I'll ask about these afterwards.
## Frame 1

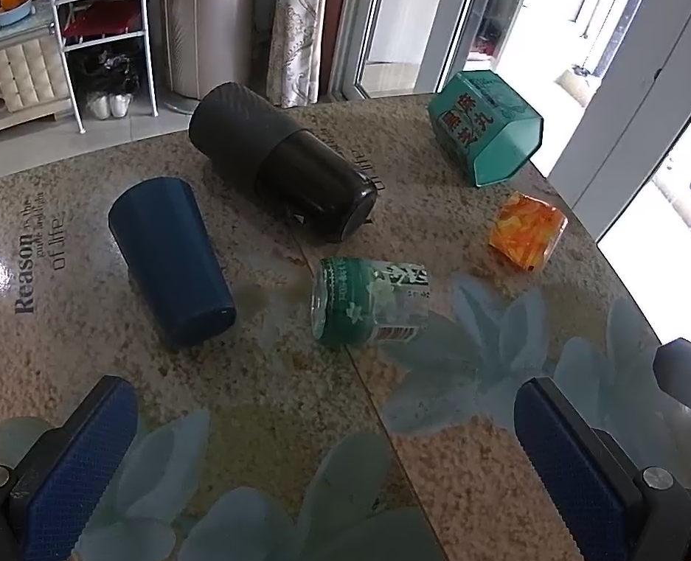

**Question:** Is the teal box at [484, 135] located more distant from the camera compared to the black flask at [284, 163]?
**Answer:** Yes

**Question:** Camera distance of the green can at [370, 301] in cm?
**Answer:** 30.2 centimeters

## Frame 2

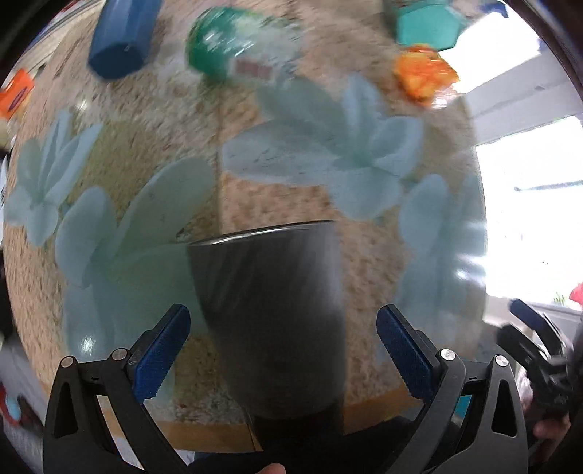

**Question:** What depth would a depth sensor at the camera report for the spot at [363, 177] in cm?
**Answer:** 16.8 centimeters

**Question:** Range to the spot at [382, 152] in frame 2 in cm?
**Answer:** 17.1 centimeters

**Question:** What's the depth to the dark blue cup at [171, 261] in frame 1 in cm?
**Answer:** 29.1 centimeters

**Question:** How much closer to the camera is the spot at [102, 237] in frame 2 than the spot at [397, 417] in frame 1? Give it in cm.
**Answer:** 18.9 centimeters

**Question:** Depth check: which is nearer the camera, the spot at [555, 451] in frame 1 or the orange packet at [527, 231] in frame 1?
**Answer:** The spot at [555, 451] in frame 1

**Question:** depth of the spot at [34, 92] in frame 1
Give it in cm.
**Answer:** 126.8 centimeters

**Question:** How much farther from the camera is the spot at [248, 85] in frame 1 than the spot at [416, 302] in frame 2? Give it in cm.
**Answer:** 143.4 centimeters

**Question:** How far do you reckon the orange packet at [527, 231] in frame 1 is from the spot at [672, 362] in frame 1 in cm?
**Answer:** 28.5 centimeters

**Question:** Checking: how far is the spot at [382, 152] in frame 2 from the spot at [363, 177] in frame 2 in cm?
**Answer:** 3.4 centimeters

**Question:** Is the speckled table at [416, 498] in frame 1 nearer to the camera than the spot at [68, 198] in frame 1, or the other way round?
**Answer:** The speckled table at [416, 498] in frame 1

